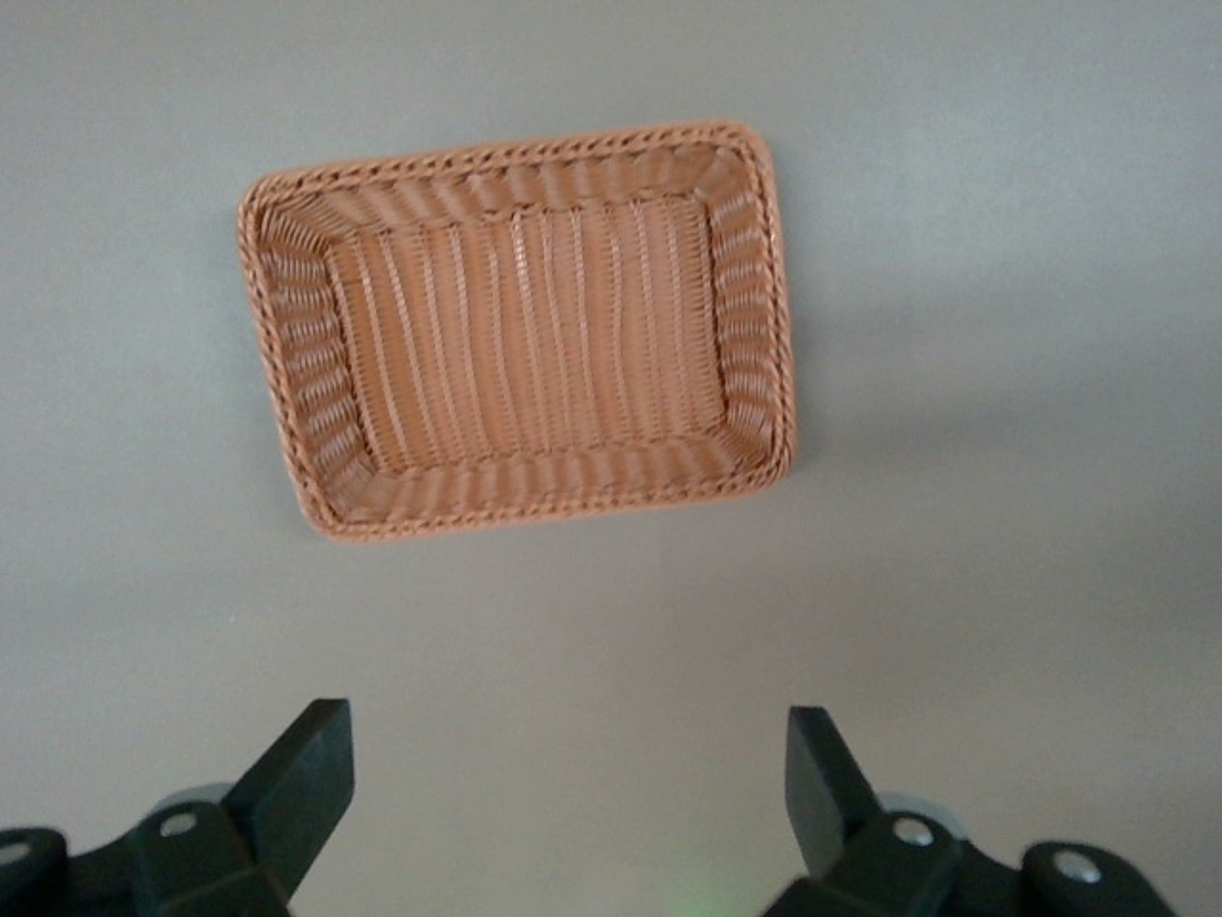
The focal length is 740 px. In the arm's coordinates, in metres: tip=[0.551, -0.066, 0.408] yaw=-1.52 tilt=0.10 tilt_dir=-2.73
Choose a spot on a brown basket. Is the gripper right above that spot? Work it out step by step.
Brown basket: at (537, 329)
Where the gripper would land: (584, 451)
Error right in the image ~ -0.032 m
Error up in the image ~ 0.092 m
Image right, in the arm's axes = (cos(yaw), sin(yaw)) = (cos(-1.52), sin(-1.52)) = (0.051, -0.999)
Image up, in the arm's axes = (-sin(yaw), cos(yaw)) = (0.999, 0.051)
Move = error right * image right + error up * image up = -0.032 * (0.051, -0.999) + 0.092 * (0.999, 0.051) = (0.090, 0.037) m
New position = tip + move = (0.551, -0.066) + (0.090, 0.037) = (0.641, -0.029) m
Distance to move = sqrt(0.090**2 + 0.037**2) = 0.097 m
Lined up (within 0.02 m)? 0.097 >= 0.02, so no
